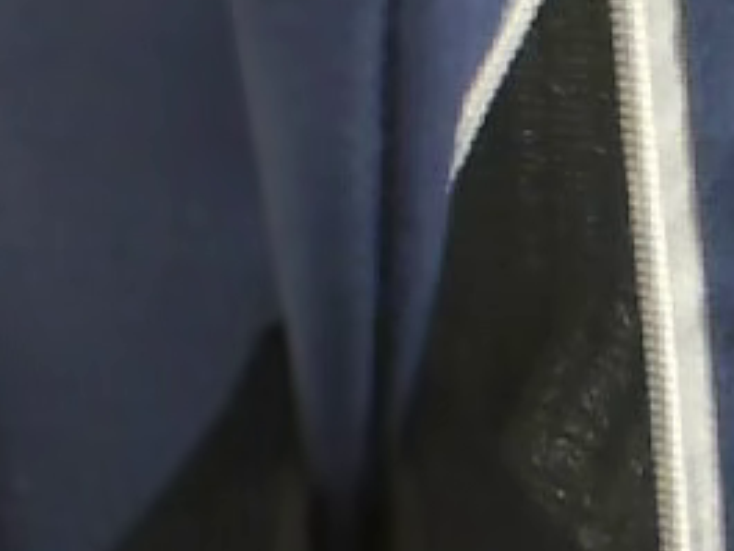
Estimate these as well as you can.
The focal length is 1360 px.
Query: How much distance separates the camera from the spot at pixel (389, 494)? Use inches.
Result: It's roughly 3.6 inches from the lens.
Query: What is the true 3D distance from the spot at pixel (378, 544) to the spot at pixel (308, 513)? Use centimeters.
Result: Best guess: 0.6 centimeters.
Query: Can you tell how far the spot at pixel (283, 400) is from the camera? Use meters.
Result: Somewhere near 0.103 meters.
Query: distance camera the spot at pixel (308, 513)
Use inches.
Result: That's 3.6 inches.
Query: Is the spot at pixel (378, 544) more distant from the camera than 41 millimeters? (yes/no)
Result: Yes
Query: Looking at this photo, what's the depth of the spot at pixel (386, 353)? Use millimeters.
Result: Around 96 millimeters.
